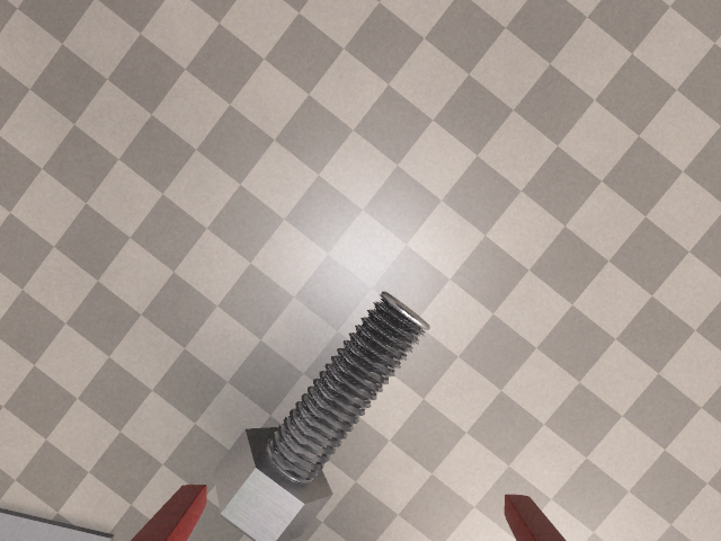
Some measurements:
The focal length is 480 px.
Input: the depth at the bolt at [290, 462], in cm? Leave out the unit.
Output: 14.8
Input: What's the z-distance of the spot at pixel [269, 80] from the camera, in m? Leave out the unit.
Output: 0.165
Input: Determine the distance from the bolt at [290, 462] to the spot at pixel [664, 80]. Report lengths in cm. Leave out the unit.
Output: 17.6
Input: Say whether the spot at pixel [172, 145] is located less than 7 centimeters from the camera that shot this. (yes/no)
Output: No.
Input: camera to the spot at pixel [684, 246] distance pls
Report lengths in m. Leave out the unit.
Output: 0.166
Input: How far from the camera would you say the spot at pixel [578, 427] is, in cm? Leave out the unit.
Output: 17.0
